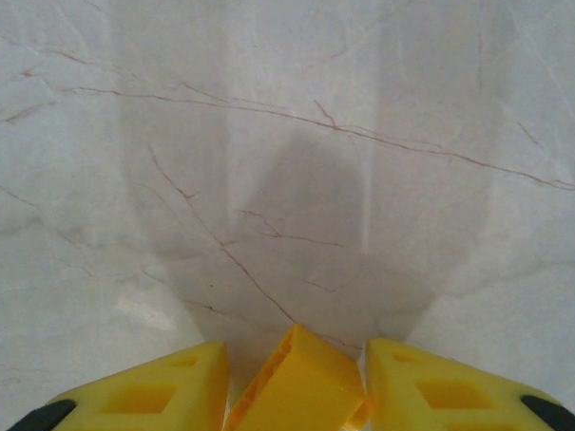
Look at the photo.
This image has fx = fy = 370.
Input: Distance from point (182, 247) to the shadowed marble table located at (274, 132)?
Output: approximately 3.6 centimeters
Input: For this image, is the shadowed marble table located at (274, 132) less than 16 centimeters away from the camera? Return a boolean.
Output: true
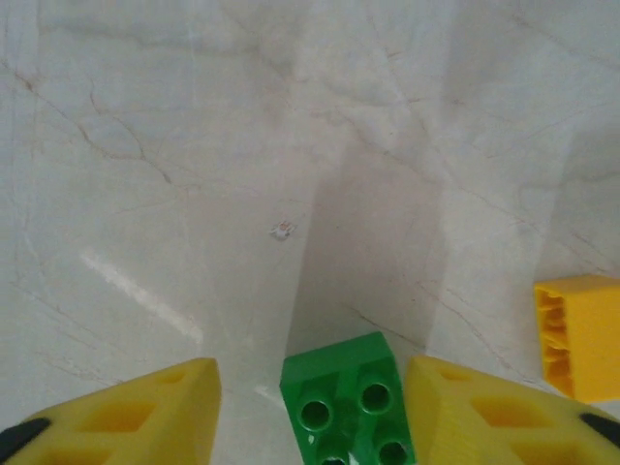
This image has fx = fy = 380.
Input: Distance from the orange brick located at (578, 334) to the green brick located at (344, 408)?
Output: approximately 6.6 centimeters
Input: For this image, is the orange brick located at (578, 334) less than 20 centimeters away from the camera? Return a boolean.
Output: true
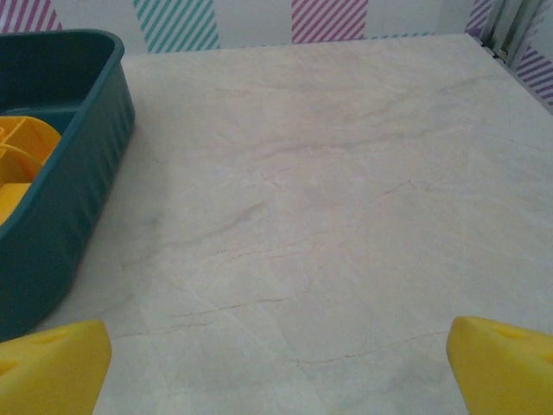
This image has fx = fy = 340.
Input: Distance from point (136, 255) to point (194, 207)?
Output: approximately 4.8 centimeters
Input: For this image, is point (314, 234) less than 50 centimeters away from the camera? Return a boolean.
Output: true
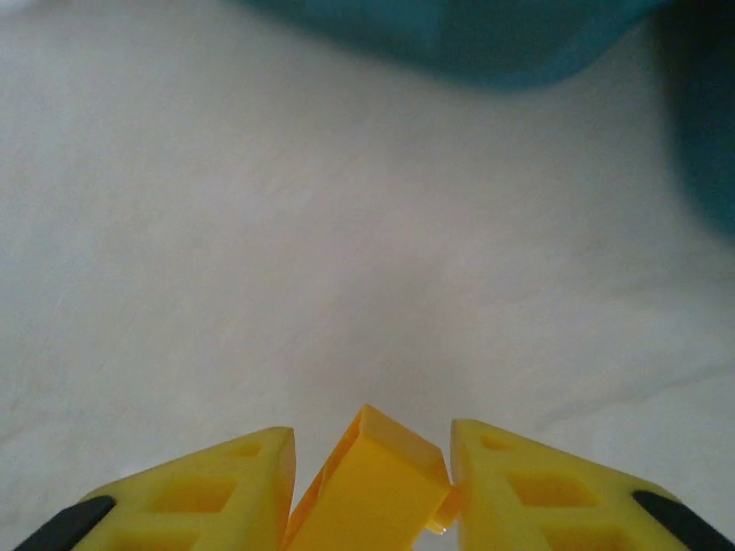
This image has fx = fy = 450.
Input: Distance from the yellow-orange lego brick located at (368, 487) to point (654, 462)?
Output: approximately 10.5 centimeters
Input: For this image, is the yellow-orange lego brick located at (368, 487) less than 20 centimeters away from the camera? Return a boolean.
Output: true
